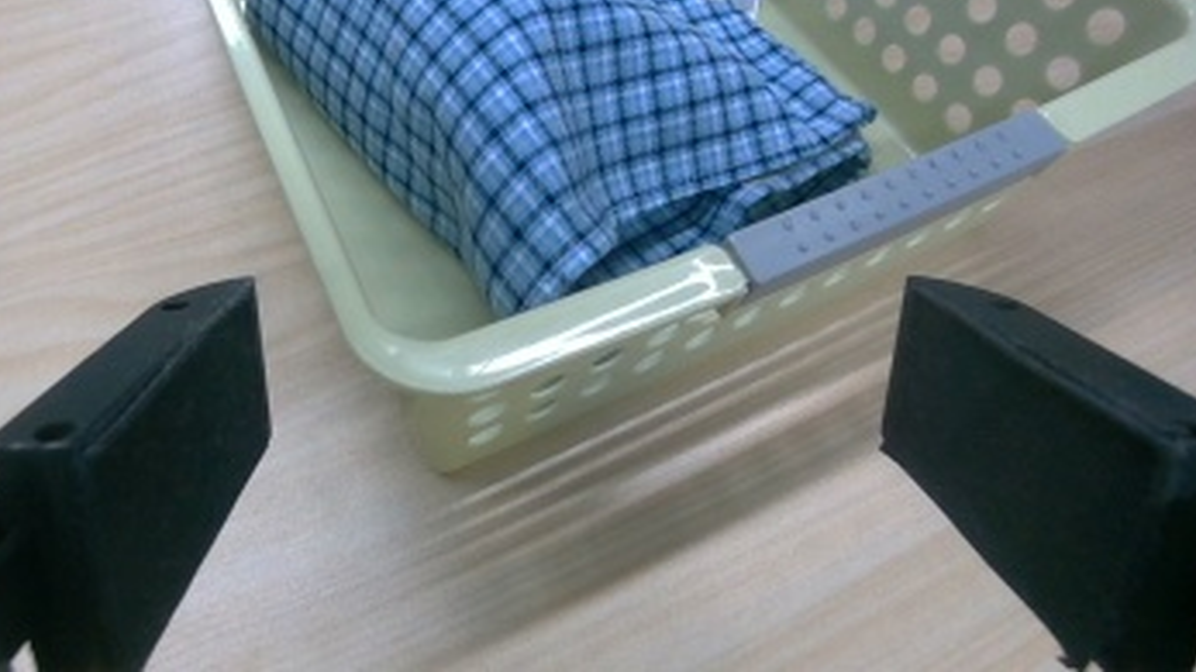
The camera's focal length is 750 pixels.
For the blue checked cloth at column 580, row 112 to get to the grey handle at column 880, row 208, it must be dragged across the image to the right.
In this photo, the way the pale green perforated basket at column 970, row 8 must go, left or right, to reach the blue checked cloth at column 580, row 112 is left.
the depth move for the pale green perforated basket at column 970, row 8 to reach the grey handle at column 880, row 208, relative to the camera, is closer
Camera depth of the grey handle at column 880, row 208 relative to the blue checked cloth at column 580, row 112: closer.
Toward the blue checked cloth at column 580, row 112, the pale green perforated basket at column 970, row 8 must move in the image in this vertical direction: down.
